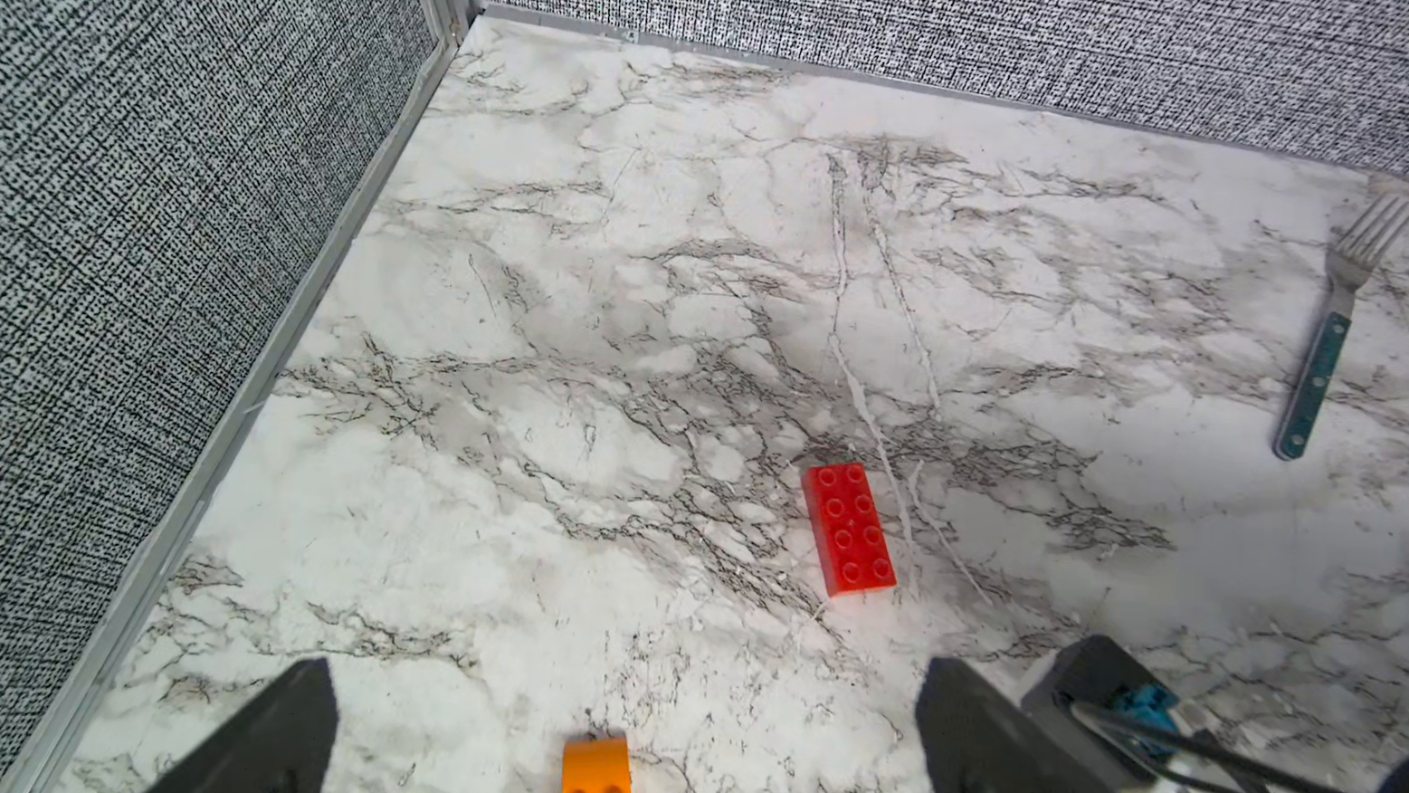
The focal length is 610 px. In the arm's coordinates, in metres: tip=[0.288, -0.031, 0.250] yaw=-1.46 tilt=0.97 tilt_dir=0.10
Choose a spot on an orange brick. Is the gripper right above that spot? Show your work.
Orange brick: pixel (593, 768)
Going straight down, the gripper lands at: (607, 696)
Gap right in the picture: about -0.007 m
Gap up in the picture: about -0.027 m
Picture right, in the arm's axes = (cos(yaw), sin(yaw)) = (cos(-1.46), sin(-1.46)) = (0.111, -0.994)
Picture up, in the arm's axes = (-sin(yaw), cos(yaw)) = (0.994, 0.111)
Move = gap right * picture right + gap up * picture up = -0.007 * (0.111, -0.994) + (-0.027) * (0.994, 0.111) = (-0.028, 0.004) m
Target = tip + move = (0.288, -0.031) + (-0.028, 0.004) = (0.260, -0.027) m
Distance to move = sqrt((-0.028)^2 + 0.004^2) = 0.028 m
Lined up (within 0.02 m)? 0.028 >= 0.02, so no
